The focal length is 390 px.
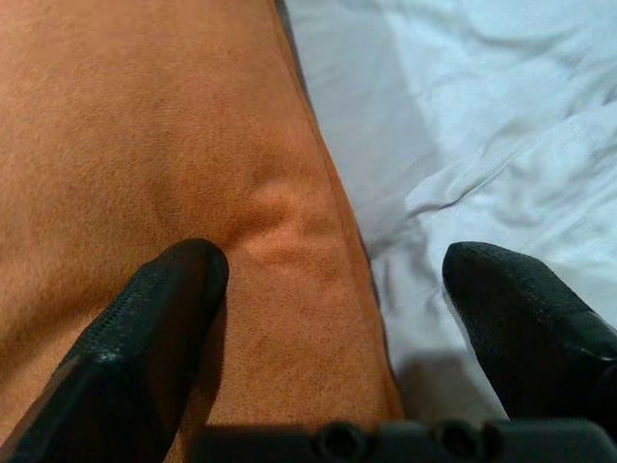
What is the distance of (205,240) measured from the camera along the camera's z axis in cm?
10.2

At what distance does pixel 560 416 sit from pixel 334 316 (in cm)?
5.5

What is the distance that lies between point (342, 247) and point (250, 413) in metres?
0.053

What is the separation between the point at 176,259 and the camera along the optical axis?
8.6cm

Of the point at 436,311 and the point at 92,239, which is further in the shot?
the point at 436,311

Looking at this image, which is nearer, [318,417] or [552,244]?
[318,417]

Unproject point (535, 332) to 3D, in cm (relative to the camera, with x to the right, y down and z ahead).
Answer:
(4.0, 1.8, 6.8)

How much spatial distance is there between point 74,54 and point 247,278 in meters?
0.078

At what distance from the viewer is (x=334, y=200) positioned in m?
0.127

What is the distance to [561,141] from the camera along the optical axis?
15.2 cm

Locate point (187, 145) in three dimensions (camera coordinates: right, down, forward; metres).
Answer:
(-0.033, -0.023, 0.107)

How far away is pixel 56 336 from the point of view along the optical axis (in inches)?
3.30

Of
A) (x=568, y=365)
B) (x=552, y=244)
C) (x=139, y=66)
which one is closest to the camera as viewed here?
(x=568, y=365)

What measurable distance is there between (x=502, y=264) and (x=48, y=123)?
113mm

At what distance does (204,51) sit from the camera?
0.411 ft

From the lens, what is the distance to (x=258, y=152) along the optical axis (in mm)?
120

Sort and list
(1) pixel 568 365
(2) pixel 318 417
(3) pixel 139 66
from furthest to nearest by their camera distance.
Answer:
(3) pixel 139 66, (2) pixel 318 417, (1) pixel 568 365

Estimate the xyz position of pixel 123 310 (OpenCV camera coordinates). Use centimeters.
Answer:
(-3.2, 1.4, 6.8)

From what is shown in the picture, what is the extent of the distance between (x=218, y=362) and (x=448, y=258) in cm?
6.6

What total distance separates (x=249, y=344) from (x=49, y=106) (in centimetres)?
8.0

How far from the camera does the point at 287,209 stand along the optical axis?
0.390 ft

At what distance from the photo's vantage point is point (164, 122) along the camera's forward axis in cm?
10.6
